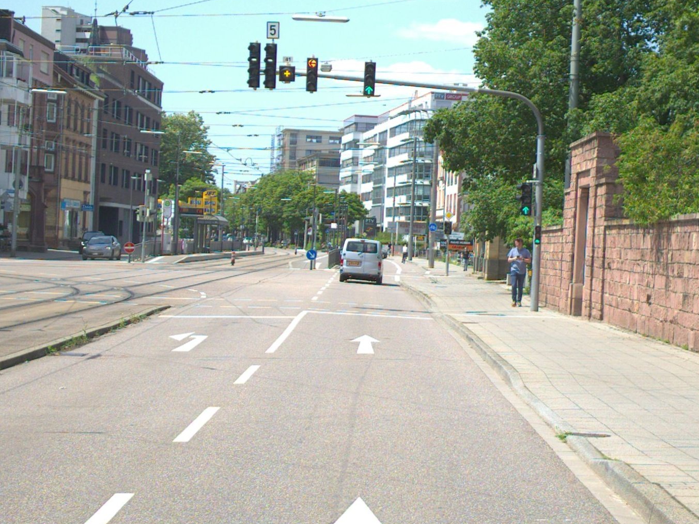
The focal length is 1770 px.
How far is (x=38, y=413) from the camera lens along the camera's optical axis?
15922 mm

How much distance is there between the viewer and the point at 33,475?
11676 mm

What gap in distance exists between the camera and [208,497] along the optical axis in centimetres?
1070

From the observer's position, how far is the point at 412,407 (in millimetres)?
16883

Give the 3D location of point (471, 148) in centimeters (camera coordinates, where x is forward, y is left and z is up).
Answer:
(5609, -389, 358)

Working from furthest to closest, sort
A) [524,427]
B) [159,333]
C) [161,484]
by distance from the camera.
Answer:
[159,333]
[524,427]
[161,484]

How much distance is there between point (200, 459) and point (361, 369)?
30.3 ft

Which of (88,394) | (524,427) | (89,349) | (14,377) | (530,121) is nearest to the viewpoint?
(524,427)

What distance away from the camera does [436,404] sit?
17194 millimetres

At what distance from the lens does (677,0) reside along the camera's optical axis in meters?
51.3

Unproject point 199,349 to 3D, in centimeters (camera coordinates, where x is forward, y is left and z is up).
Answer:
(2593, 219, -128)

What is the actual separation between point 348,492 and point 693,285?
1621cm

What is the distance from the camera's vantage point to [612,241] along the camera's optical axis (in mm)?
35619

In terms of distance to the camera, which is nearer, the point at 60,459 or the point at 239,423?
the point at 60,459

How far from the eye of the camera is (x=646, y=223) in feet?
103

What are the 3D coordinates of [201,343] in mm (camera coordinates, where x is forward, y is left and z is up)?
(27288, 2276, -1249)

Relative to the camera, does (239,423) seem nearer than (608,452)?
No

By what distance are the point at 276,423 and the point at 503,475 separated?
3.80 metres

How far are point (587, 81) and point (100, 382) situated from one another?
3501 cm

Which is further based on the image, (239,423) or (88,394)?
(88,394)

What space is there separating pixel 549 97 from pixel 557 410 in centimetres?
3550

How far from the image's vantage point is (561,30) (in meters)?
55.2

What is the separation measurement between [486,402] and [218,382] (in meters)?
3.62
